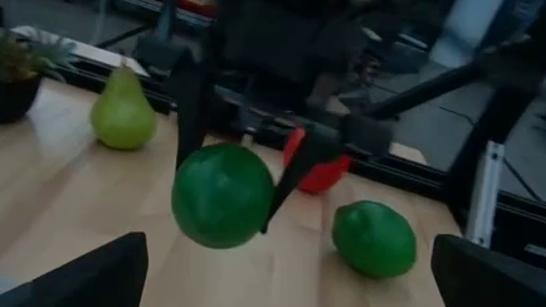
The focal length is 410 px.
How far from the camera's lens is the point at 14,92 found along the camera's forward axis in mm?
427

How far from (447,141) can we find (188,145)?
12.017 ft

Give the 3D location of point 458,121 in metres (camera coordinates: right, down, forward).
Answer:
(1.878, -0.320, 4.208)

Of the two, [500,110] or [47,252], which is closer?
[47,252]

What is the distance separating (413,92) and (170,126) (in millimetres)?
328

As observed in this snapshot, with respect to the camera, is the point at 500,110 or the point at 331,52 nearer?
the point at 331,52

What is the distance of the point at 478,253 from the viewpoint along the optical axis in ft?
0.30

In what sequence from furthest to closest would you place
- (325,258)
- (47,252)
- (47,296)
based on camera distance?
1. (325,258)
2. (47,252)
3. (47,296)

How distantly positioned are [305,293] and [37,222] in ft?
0.78

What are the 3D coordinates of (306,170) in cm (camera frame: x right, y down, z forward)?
(2.2, 1.2, 27.4)

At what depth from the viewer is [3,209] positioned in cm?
33.4

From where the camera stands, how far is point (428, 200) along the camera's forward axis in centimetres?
59.5

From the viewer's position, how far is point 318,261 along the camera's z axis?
1.302 ft

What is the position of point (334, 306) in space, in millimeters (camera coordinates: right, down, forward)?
(53, 134, 349)

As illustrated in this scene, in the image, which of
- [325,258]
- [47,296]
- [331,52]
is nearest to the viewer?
[47,296]

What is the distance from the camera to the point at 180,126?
27.7cm

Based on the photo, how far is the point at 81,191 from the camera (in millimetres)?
384

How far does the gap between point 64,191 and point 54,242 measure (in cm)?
7.1

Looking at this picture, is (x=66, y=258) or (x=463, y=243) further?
(x=66, y=258)

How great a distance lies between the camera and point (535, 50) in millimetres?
500

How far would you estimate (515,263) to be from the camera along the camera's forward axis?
85 millimetres

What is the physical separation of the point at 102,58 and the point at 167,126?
235 mm

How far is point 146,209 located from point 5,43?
0.22 meters
